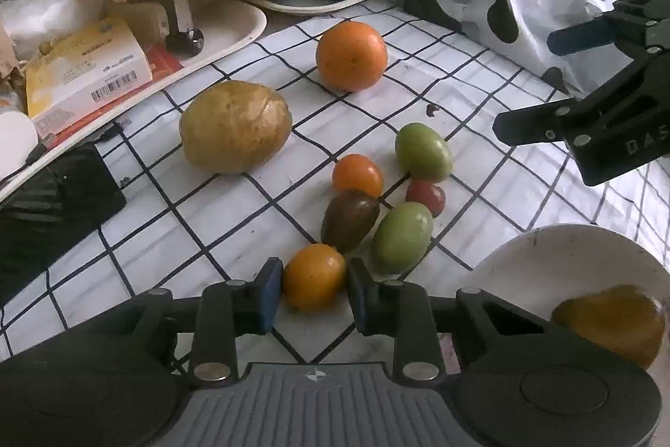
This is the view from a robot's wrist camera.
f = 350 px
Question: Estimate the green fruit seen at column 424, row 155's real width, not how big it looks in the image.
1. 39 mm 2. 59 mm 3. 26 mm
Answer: 1.

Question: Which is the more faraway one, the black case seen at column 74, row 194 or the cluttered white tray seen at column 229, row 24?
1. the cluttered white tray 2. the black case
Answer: 1.

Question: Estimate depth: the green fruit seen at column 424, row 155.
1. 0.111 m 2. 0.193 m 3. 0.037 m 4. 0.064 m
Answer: 2.

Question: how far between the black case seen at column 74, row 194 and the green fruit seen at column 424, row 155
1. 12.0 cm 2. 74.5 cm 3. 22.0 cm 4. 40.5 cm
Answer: 3.

